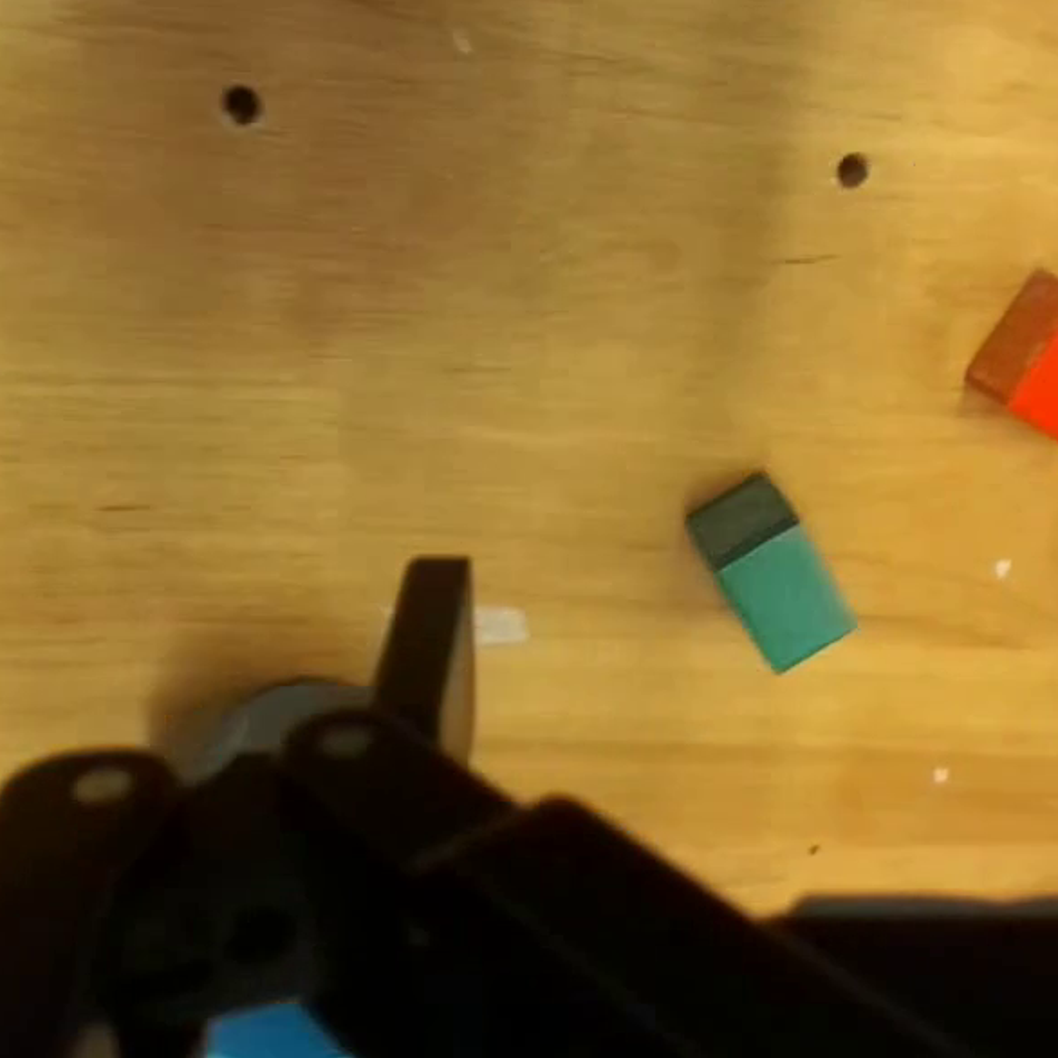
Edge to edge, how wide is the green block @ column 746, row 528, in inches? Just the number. 1.1
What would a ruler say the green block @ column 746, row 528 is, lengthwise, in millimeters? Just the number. 52
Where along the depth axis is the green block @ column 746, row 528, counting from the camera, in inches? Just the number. 14.7
